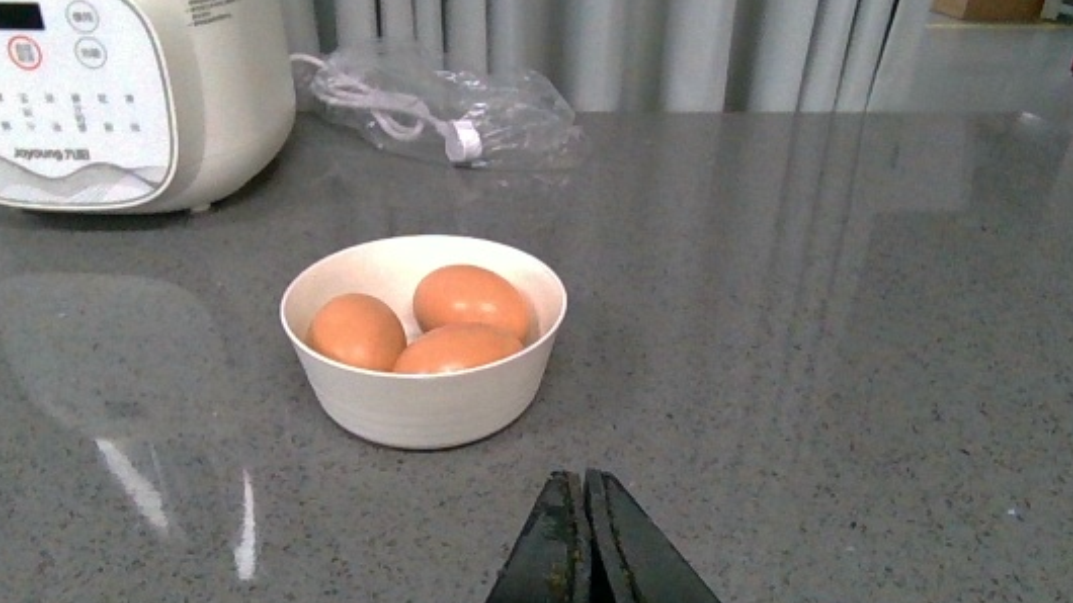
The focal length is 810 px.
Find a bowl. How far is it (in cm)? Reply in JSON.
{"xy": [464, 405], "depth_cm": 30.4}
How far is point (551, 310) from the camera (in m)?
0.35
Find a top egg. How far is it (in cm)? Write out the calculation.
Position in the image: (456, 294)
Opposite edges: (414, 294), (528, 308)
Span in pixels = sqrt((528 - 414)**2 + (308 - 294)**2) = 115 px
True span ~ 5.3 cm
Distance = focal length * true span / span in pixels = 810 * 5.3 / 115 = 37.3 cm
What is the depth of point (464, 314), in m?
0.35
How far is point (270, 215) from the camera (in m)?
0.53
